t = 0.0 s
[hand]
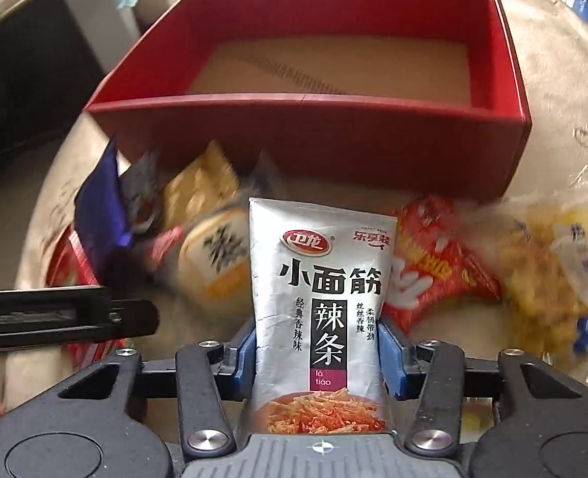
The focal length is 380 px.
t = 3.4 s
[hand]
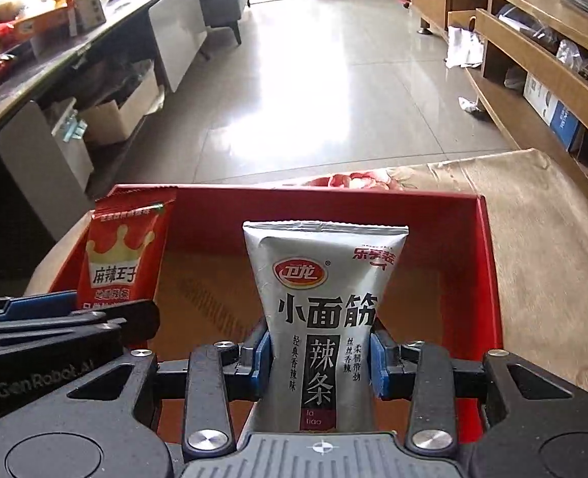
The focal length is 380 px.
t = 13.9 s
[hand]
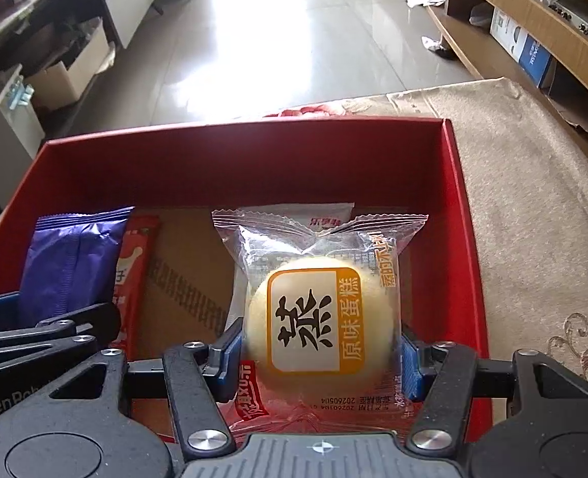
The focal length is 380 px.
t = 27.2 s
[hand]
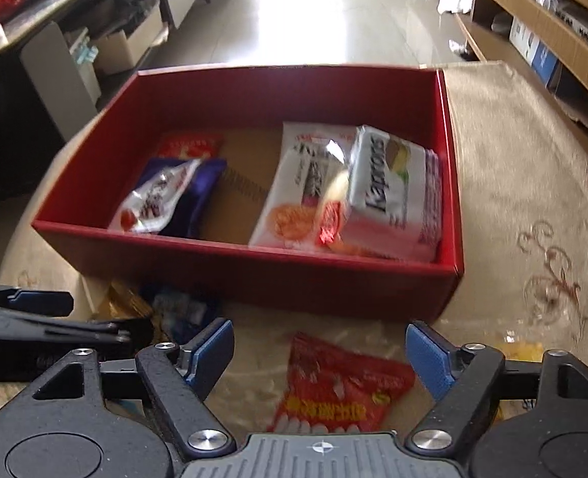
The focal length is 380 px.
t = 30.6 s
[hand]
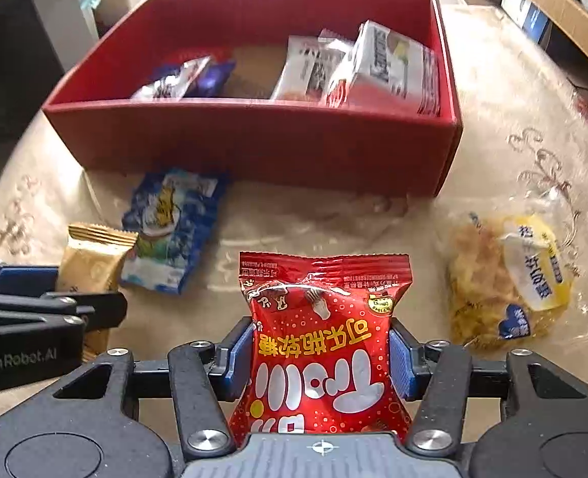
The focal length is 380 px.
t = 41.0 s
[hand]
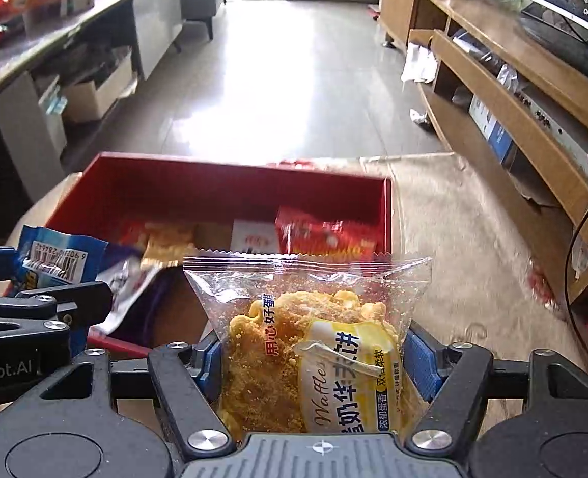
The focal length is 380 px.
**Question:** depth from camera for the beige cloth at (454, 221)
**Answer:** The scene depth at the beige cloth at (454, 221) is 36 centimeters.

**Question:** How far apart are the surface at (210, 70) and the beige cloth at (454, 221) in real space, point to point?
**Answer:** Measured point to point, the surface at (210, 70) and the beige cloth at (454, 221) are 121 centimeters apart.

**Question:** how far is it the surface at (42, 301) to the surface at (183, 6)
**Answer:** Straight-line distance, the surface at (42, 301) to the surface at (183, 6): 168 centimeters.

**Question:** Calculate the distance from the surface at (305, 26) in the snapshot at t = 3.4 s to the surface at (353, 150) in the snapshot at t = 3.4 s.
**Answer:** Between the surface at (305, 26) in the snapshot at t = 3.4 s and the surface at (353, 150) in the snapshot at t = 3.4 s, the distance is 111 centimeters.

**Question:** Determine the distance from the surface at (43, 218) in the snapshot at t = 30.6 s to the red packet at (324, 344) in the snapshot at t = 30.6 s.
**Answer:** Going straight from the surface at (43, 218) in the snapshot at t = 30.6 s to the red packet at (324, 344) in the snapshot at t = 30.6 s covers 26 centimeters.

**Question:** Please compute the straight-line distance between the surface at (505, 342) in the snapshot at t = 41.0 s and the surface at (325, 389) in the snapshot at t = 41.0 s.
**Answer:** Taking depth into account, the surface at (505, 342) in the snapshot at t = 41.0 s and the surface at (325, 389) in the snapshot at t = 41.0 s are 24 centimeters apart.

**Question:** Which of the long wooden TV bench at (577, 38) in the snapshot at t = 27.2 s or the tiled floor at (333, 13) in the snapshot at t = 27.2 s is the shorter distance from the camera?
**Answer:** Of the long wooden TV bench at (577, 38) in the snapshot at t = 27.2 s and the tiled floor at (333, 13) in the snapshot at t = 27.2 s, the camera is closer to the long wooden TV bench.

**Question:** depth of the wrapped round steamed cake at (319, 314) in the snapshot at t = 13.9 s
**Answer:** The depth of the wrapped round steamed cake at (319, 314) in the snapshot at t = 13.9 s is 11 centimeters.

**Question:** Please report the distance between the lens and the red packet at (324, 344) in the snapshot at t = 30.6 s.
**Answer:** The depth of the red packet at (324, 344) in the snapshot at t = 30.6 s is 12 centimeters.

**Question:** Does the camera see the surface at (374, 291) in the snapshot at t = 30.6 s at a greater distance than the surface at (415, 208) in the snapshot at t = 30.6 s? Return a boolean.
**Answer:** false

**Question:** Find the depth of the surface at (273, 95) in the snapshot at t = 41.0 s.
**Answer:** In camera coordinates, the surface at (273, 95) in the snapshot at t = 41.0 s has a depth of 115 centimeters.

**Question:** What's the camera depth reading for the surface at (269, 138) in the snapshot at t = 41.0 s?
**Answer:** Measured from the camera, the surface at (269, 138) in the snapshot at t = 41.0 s is 97 centimeters away.

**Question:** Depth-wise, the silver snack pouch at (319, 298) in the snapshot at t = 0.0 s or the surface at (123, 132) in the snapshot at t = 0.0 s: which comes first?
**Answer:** Between the silver snack pouch at (319, 298) in the snapshot at t = 0.0 s and the surface at (123, 132) in the snapshot at t = 0.0 s, the lens is nearest to the silver snack pouch at (319, 298) in the snapshot at t = 0.0 s.

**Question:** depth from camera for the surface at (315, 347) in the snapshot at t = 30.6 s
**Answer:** From the lens, the surface at (315, 347) in the snapshot at t = 30.6 s is about 12 centimeters away.

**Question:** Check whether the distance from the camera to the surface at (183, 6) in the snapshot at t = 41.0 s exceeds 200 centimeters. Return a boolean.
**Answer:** false

